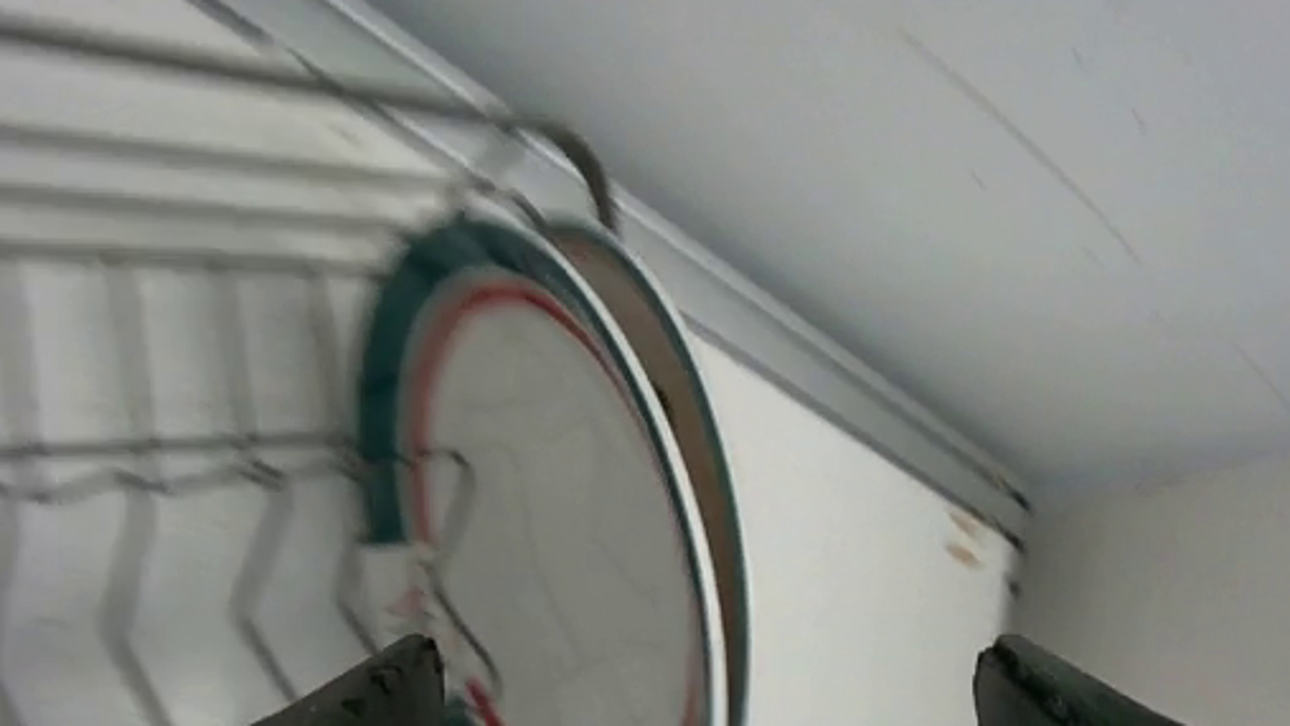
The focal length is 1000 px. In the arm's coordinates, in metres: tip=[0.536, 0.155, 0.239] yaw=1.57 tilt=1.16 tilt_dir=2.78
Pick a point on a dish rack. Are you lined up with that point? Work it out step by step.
Dish rack: at (130, 300)
Going straight down, the gripper lands at: (259, 681)
Error right in the image ≈ -0.049 m
Error up in the image ≈ 0.120 m
Image right, in the arm's axes = (cos(yaw), sin(yaw)) = (cos(1.57), sin(1.57)) = (0.001, 1.000)
Image up, in the arm's axes = (-sin(yaw), cos(yaw)) = (-1.000, 0.001)
Move = error right · image right + error up · image up = -0.049 · (0.001, 1.000) + 0.120 · (-1.000, 0.001) = (-0.120, -0.049) m
Goal = tip + move = (0.536, 0.155) + (-0.120, -0.049) = (0.416, 0.106) m
Distance to move = √((-0.120)² + (-0.049)²) = 0.130 m
Lined up (within 0.02 m)? 0.130 ≥ 0.02, so no
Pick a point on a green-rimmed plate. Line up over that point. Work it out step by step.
Green-rimmed plate: at (633, 630)
Going straight down, the gripper lands at: (259, 681)
Error right in the image ≈ 0.041 m
Error up in the image ≈ 0.009 m
Image right, in the arm's axes = (cos(yaw), sin(yaw)) = (cos(1.57), sin(1.57)) = (0.001, 1.000)
Image up, in the arm's axes = (-sin(yaw), cos(yaw)) = (-1.000, 0.001)
Move = error right · image right + error up · image up = 0.041 · (0.001, 1.000) + 0.009 · (-1.000, 0.001) = (-0.009, 0.041) m
Goal = tip + move = (0.536, 0.155) + (-0.009, 0.041) = (0.527, 0.196) m
Distance to move = √((-0.009)² + 0.041²) = 0.042 m
Already lined up (within 0.02 m)? 0.042 ≥ 0.02, so no
